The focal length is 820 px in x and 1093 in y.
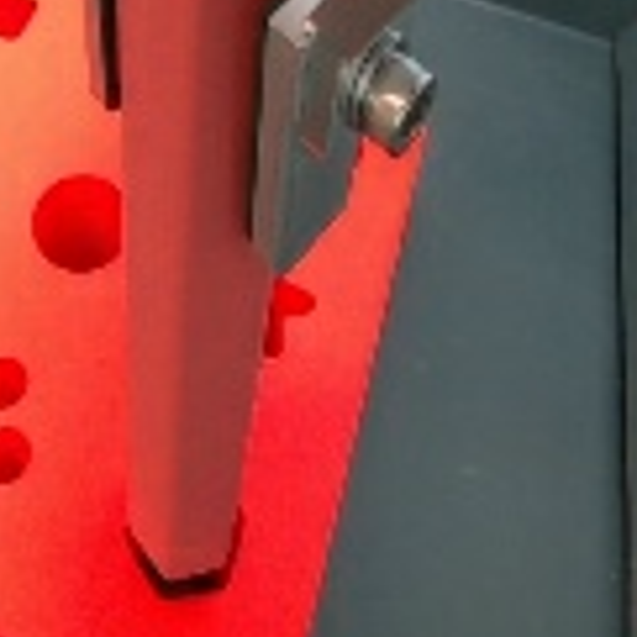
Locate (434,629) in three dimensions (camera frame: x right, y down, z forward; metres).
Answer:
(0.039, 0.081, 0.297)

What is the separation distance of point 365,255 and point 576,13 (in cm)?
23.4

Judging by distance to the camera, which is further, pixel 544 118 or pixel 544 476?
pixel 544 118

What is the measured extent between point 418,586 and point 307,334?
0.081m

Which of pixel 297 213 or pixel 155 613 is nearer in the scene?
pixel 297 213

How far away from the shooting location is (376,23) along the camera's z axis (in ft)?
0.384

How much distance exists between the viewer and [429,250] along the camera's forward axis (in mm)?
379

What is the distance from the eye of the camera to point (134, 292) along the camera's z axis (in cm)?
17.4

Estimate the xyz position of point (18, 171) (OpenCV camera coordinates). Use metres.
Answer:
(-0.111, -0.041, 0.290)

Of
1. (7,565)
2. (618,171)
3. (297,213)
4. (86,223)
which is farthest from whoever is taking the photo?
(618,171)

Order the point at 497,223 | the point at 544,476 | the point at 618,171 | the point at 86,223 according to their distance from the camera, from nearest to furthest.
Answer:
the point at 86,223, the point at 544,476, the point at 497,223, the point at 618,171

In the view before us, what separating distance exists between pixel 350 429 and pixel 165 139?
141 millimetres

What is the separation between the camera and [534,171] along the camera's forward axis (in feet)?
1.366

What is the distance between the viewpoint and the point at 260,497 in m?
0.250

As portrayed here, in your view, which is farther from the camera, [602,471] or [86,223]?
[602,471]

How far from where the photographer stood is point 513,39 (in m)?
0.463

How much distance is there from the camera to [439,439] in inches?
13.12

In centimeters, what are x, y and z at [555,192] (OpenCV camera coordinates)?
(11.0, -4.5, 41.3)

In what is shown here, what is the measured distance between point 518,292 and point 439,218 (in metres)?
0.043

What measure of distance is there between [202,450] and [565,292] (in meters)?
0.231

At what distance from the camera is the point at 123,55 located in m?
0.140

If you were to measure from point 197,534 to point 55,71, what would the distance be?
171mm

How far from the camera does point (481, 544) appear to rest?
12.43 inches
